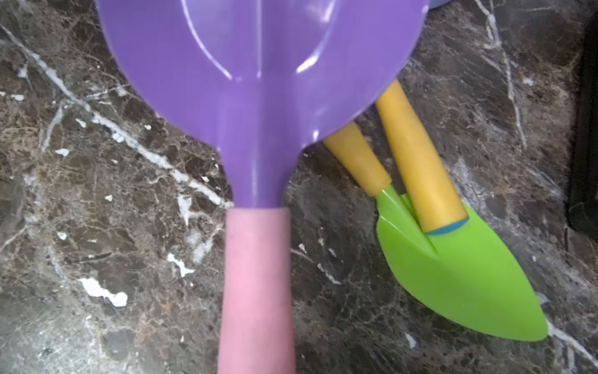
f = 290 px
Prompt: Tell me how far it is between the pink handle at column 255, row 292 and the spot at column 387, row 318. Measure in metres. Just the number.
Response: 0.14

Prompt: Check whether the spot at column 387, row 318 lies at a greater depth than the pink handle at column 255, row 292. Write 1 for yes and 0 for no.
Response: 1

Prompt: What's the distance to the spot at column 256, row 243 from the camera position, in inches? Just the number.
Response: 3

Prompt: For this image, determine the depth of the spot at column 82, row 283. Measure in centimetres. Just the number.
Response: 15

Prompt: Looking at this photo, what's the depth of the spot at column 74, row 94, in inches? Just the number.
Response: 8

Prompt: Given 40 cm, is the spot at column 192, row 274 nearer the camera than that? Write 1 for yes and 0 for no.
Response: 1

